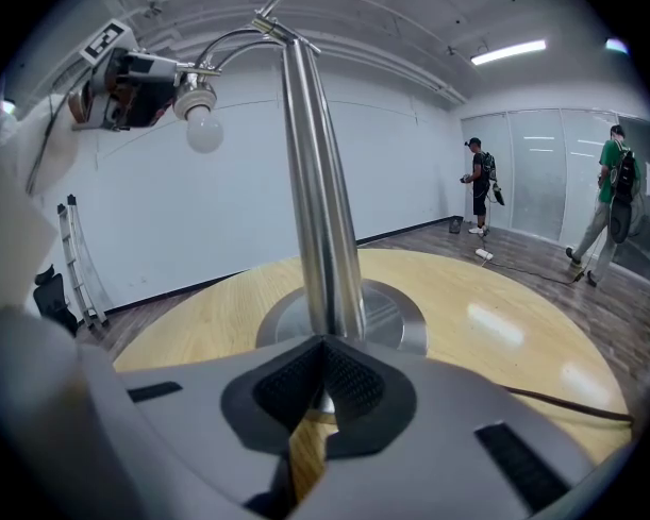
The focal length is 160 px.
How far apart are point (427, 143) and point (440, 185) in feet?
3.040

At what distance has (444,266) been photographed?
0.234 meters

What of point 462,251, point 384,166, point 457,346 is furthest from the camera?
point 384,166

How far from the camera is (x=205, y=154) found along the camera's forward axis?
4.652ft

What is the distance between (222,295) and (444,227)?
146.24 inches

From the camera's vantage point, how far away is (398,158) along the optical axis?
228.9 cm

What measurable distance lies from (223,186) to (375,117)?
2.429 meters

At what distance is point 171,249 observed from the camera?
1.594 metres

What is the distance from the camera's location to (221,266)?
189.4 centimetres

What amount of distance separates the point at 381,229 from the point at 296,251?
1461mm

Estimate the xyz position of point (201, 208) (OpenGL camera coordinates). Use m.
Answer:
(-1.505, 0.622, -1.611)

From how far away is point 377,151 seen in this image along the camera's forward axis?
7.007 ft

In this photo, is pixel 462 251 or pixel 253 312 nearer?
pixel 253 312

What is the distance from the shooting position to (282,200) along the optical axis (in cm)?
193.4

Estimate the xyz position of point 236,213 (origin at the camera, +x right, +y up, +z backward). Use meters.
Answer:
(-1.092, 0.579, -1.786)

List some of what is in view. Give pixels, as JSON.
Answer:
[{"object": "post", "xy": [317, 202]}, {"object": "bulb", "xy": [204, 130]}]

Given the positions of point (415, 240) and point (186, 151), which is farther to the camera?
point (415, 240)

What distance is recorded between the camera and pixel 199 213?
1.615 m
